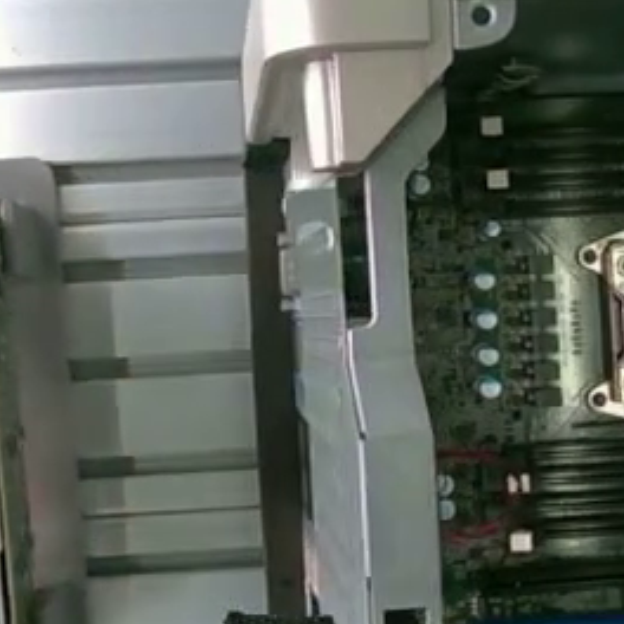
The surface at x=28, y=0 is 0.000 m above the tabletop.
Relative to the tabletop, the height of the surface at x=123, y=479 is 0.000 m.
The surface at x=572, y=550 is 0.018 m above the tabletop.
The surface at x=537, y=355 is 0.021 m above the tabletop.
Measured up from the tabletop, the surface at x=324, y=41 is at 0.167 m.
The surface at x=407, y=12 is 0.168 m above the tabletop.
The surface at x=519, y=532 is 0.027 m above the tabletop.
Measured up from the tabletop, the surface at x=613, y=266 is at 0.020 m.
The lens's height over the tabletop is 0.379 m.
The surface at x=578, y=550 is 0.018 m above the tabletop.
